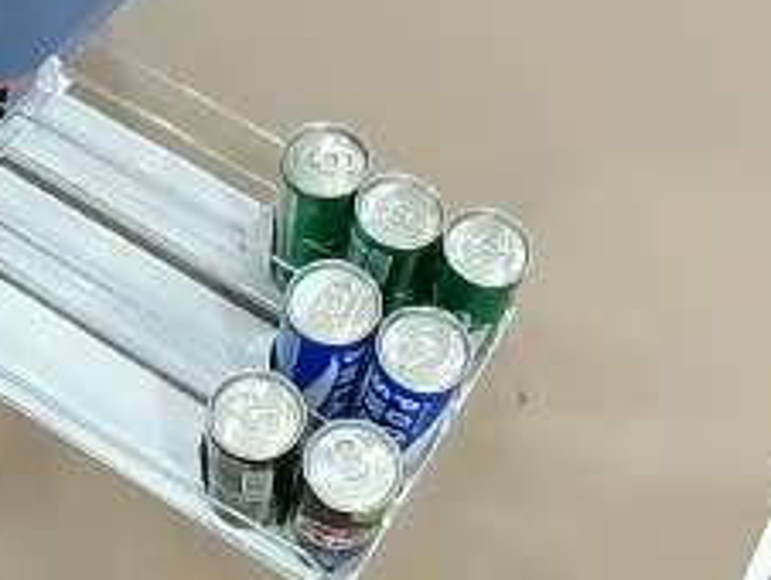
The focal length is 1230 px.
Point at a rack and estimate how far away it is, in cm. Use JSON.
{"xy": [83, 267], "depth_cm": 79.5}
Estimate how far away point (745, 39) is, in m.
0.983
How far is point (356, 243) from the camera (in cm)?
68.9
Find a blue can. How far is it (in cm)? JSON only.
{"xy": [424, 346], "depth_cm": 64.4}
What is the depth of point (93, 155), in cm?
83.6
